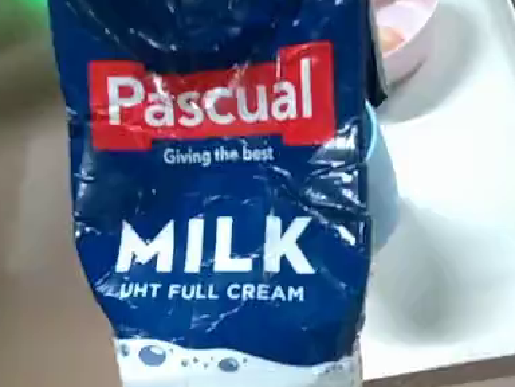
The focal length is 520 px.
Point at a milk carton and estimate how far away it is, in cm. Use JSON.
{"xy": [227, 188], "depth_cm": 9.7}
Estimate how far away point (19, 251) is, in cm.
54.4
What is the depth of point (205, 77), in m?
0.094
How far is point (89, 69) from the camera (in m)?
0.096
